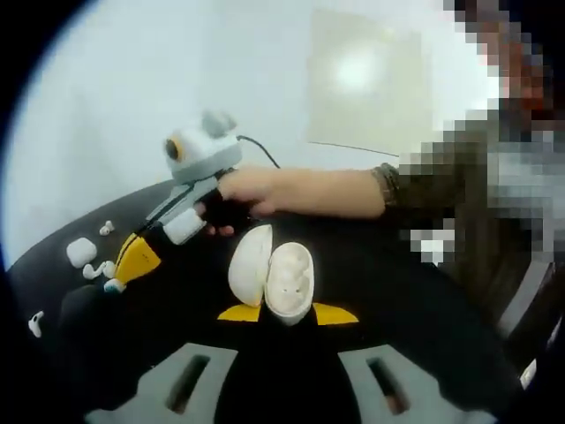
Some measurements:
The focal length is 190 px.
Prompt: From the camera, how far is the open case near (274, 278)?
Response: 104 mm

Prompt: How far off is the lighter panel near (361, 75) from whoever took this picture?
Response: 567 mm

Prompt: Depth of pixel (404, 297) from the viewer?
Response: 124 mm

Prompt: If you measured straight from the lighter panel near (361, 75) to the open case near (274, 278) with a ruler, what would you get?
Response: 832 mm

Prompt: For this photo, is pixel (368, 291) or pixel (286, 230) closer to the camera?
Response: pixel (368, 291)

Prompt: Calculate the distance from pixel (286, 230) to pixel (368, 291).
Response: 137 mm

